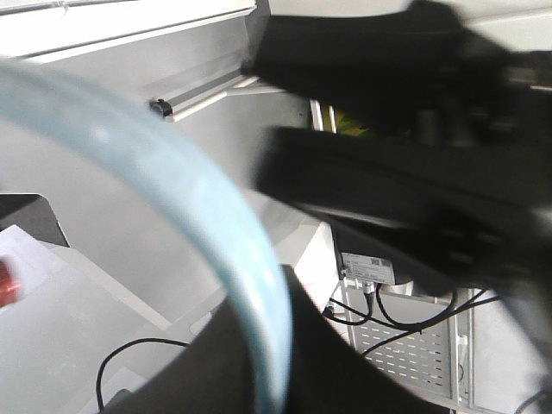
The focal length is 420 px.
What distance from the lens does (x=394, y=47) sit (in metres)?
0.150

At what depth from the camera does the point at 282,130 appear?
0.114m

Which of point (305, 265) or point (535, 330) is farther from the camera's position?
point (305, 265)

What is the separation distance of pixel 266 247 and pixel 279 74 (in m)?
0.094

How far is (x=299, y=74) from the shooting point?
16.0 cm

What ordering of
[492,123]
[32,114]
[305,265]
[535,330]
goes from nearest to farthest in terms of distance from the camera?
1. [32,114]
2. [535,330]
3. [492,123]
4. [305,265]

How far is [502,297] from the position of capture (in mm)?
126

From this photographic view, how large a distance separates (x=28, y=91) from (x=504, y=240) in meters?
0.120

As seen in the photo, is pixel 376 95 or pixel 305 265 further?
pixel 305 265

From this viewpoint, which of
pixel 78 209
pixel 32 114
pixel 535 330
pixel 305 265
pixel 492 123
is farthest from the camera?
pixel 78 209

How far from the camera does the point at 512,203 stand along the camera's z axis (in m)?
0.109

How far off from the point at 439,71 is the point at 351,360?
0.402ft

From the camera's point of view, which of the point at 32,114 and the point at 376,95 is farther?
the point at 376,95

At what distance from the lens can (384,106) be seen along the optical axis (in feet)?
0.564

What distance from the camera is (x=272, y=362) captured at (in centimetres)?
7.6

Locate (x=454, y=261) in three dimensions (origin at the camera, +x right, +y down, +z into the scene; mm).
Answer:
(57, 23, 131)

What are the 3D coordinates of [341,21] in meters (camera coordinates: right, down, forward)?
(0.025, -0.057, 0.145)

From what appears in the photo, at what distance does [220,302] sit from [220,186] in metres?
0.448

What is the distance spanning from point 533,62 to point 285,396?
13.6 cm

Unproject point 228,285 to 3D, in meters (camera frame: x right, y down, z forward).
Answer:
(-0.007, 0.018, 0.077)

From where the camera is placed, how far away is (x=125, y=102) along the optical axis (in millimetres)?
75

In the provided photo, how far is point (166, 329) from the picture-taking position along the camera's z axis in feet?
1.760
